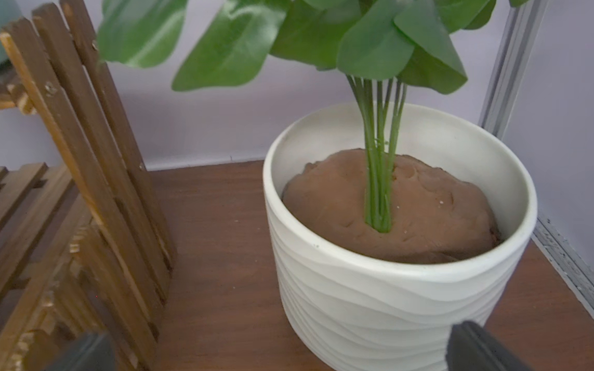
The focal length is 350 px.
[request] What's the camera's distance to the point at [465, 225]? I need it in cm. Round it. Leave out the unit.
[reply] 31
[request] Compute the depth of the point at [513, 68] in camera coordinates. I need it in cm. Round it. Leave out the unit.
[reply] 53
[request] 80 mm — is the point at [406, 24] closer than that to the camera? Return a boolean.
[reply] False
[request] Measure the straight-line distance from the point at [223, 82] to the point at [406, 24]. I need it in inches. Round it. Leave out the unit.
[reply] 3
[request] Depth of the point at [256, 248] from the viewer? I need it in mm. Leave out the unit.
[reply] 459
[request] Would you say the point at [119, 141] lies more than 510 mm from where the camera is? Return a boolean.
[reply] False
